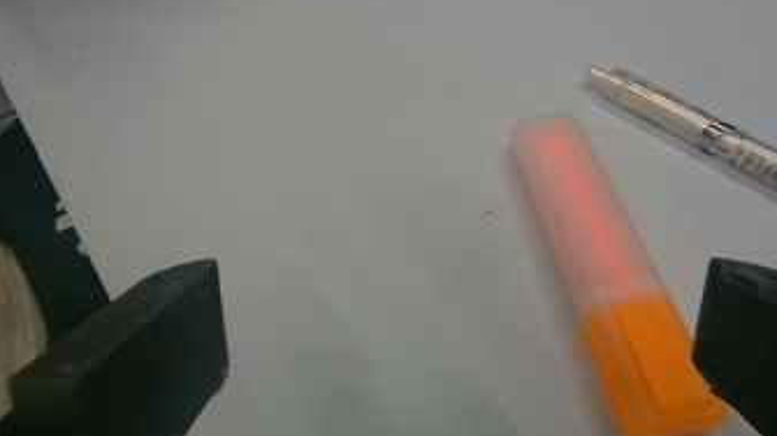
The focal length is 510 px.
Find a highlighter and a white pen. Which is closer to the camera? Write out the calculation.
Highlighter: pixel (606, 274), depth ~ 15.1 cm
White pen: pixel (759, 163), depth ~ 18.0 cm
Depths: 15.1 < 18.0
Closer to the camera: highlighter
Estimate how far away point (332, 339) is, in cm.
15.9
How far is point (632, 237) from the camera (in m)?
0.16
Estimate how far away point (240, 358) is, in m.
0.16
